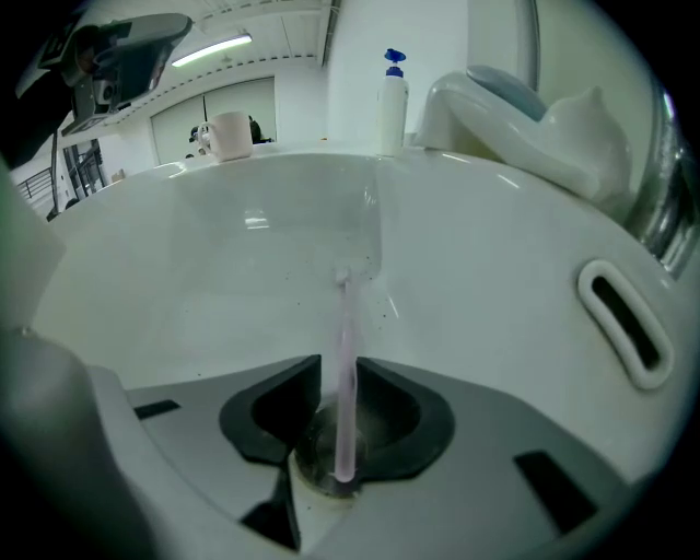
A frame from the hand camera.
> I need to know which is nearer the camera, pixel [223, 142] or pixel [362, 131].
The nearer one is pixel [223, 142].
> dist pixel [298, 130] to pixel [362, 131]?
My estimate is 3.3 meters.
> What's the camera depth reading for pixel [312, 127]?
Close to 2.7 meters.
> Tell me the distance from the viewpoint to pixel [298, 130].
The depth is 2.8 meters.
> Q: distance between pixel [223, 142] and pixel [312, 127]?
Just about 3.8 meters.
